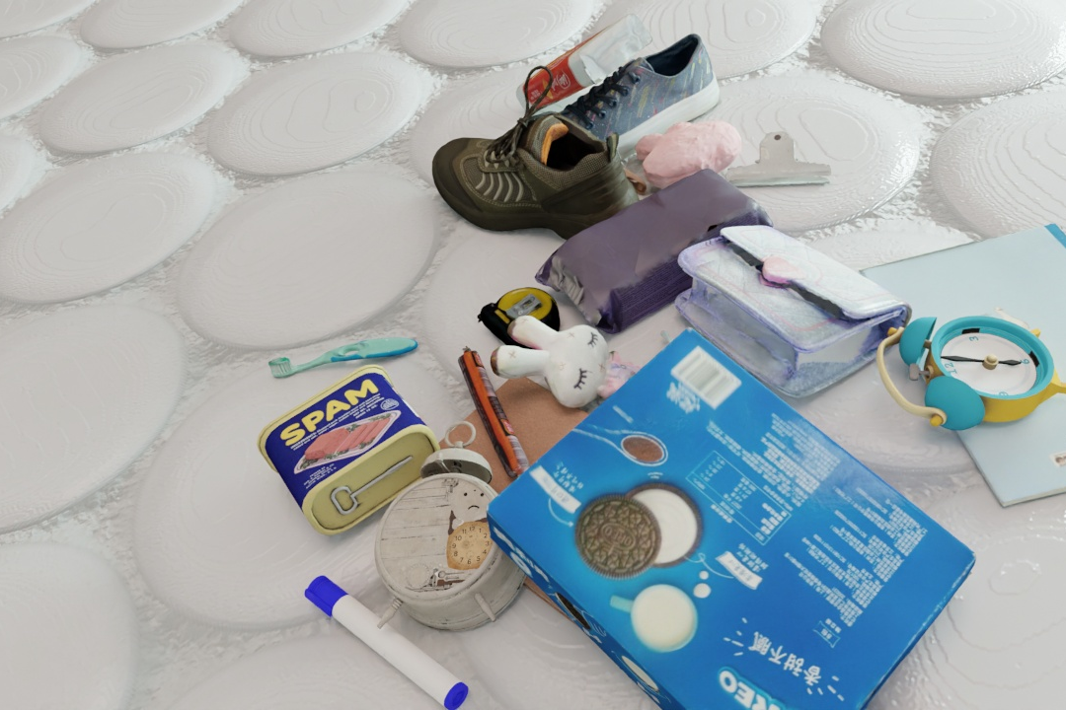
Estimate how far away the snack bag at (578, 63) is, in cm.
94.9
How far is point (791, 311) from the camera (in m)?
0.706
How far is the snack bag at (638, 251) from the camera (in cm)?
81.4
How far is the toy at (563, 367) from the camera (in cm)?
73.3
